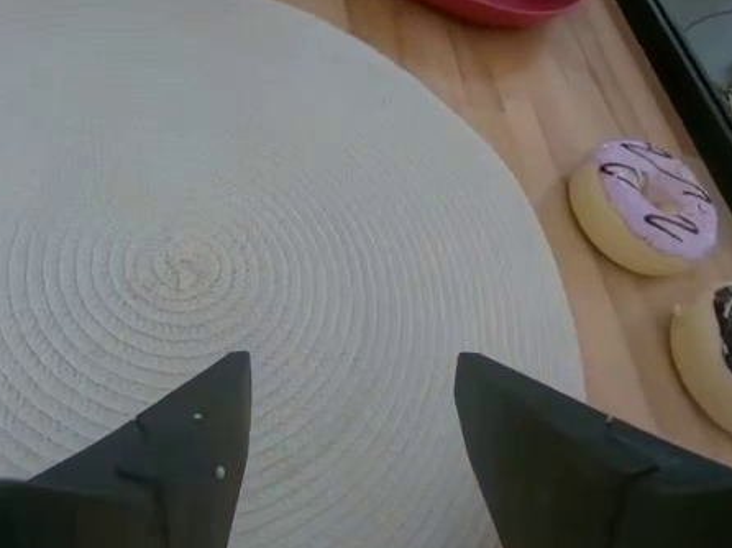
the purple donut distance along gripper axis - 19.1 cm
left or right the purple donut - right
